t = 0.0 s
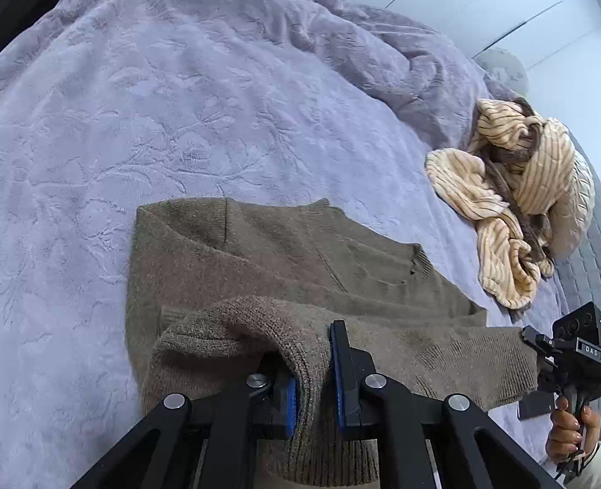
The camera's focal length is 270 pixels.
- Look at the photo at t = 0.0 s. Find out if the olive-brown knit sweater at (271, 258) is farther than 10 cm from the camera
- Yep
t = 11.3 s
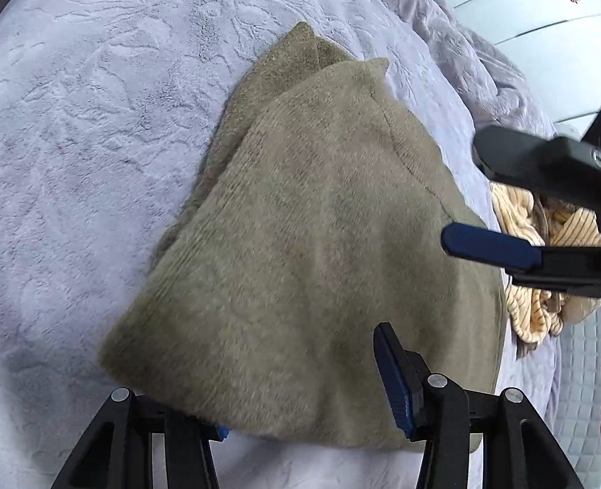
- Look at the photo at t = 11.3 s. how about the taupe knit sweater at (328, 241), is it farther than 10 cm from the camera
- Yep
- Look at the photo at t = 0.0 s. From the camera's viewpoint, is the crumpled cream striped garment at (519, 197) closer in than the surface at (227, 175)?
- Nope
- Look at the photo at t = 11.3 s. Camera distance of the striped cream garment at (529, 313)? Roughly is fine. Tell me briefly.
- Approximately 42 cm.
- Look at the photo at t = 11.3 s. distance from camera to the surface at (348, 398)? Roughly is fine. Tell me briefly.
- About 13 cm from the camera.
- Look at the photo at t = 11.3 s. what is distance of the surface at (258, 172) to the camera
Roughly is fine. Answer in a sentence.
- Its depth is about 11 cm.
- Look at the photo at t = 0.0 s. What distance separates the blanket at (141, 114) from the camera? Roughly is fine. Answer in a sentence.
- It's 19 cm away.
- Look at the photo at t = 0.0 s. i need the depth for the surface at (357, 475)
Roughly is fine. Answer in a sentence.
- The depth is 7 cm.
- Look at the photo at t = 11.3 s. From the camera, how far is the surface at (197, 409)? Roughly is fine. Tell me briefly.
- 7 cm or so.
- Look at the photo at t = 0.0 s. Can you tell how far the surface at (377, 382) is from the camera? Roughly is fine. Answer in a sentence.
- It's about 7 cm away.
